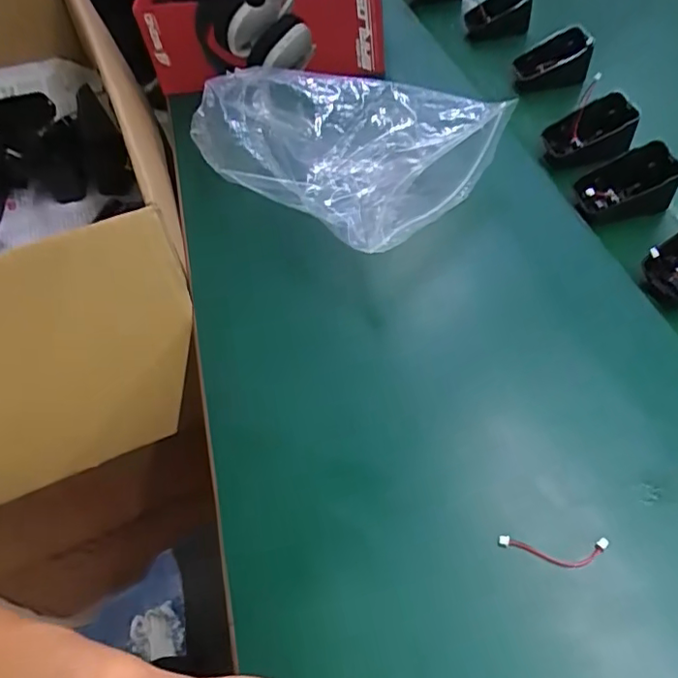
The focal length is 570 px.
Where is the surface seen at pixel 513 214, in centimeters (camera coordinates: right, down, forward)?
(14.3, -10.2, 46.6)

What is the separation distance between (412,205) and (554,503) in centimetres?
23.0

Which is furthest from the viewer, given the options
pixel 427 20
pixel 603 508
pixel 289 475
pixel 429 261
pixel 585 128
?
pixel 427 20

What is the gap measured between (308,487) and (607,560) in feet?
0.516

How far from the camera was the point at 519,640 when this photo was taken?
26.3cm

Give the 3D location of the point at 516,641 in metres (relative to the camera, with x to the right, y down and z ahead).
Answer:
(0.082, 0.140, 0.263)

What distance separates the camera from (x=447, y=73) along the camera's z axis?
63.6 cm

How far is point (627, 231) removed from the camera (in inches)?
17.47

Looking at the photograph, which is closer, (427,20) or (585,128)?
(585,128)

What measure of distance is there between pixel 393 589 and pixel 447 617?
2.9 cm

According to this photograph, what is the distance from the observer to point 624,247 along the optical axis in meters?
0.453

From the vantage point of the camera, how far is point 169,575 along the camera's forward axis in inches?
16.22

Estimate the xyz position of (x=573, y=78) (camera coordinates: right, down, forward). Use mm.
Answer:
(236, -261, 572)

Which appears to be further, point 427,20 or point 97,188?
point 427,20

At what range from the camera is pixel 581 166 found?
18.52 inches

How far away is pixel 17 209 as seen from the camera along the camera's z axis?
0.601m

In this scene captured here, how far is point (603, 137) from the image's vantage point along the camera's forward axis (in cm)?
47.4

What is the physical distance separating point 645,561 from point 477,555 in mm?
80

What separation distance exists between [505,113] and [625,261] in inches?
6.02

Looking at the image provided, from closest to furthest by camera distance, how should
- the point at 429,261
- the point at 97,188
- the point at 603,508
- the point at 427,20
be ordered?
1. the point at 603,508
2. the point at 429,261
3. the point at 97,188
4. the point at 427,20

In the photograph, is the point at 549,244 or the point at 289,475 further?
the point at 549,244

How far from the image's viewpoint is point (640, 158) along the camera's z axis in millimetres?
431

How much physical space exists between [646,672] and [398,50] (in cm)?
61.9
